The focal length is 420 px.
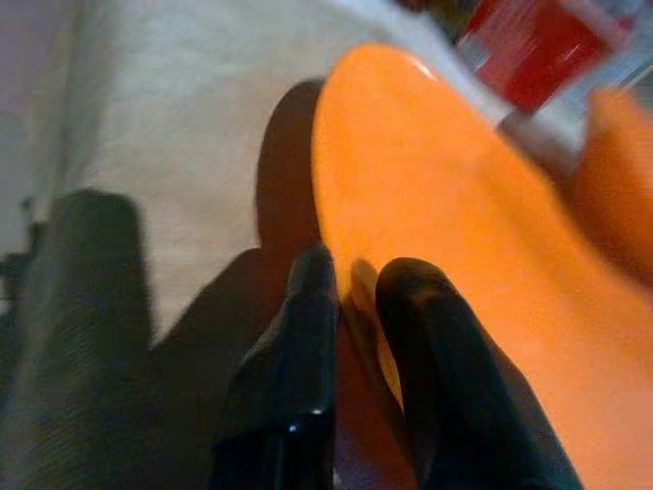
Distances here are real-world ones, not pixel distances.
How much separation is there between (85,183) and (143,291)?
0.142 feet

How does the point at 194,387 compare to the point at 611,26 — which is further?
the point at 611,26

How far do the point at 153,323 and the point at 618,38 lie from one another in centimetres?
37.4

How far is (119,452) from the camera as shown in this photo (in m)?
0.09

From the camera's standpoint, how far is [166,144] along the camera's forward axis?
0.435 ft

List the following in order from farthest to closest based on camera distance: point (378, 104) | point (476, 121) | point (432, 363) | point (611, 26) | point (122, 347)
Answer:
point (611, 26) → point (476, 121) → point (378, 104) → point (122, 347) → point (432, 363)

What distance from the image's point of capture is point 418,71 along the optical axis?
22.1cm

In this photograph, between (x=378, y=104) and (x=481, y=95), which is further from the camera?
(x=481, y=95)

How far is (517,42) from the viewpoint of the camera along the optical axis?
0.32m

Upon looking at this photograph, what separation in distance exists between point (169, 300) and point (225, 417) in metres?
0.05

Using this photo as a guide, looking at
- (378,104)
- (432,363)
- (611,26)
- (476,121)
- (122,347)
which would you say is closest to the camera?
(432,363)

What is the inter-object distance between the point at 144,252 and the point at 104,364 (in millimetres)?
30

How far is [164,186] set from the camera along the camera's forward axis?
0.12 m

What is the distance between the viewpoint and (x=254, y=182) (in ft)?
0.47

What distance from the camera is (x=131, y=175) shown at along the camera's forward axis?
0.12 metres

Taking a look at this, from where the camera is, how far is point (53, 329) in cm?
10.2

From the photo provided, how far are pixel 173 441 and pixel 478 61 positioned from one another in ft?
1.17

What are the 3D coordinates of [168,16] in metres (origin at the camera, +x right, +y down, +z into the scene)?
(-0.067, -0.094, 0.169)

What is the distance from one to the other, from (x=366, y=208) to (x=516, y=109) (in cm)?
27.9

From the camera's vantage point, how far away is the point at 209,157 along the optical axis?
0.454 feet

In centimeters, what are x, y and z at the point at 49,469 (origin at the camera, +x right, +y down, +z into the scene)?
(-5.8, 4.6, 8.4)

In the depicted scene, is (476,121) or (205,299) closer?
(205,299)

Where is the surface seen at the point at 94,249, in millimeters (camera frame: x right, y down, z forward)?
(-63, 1, 110)
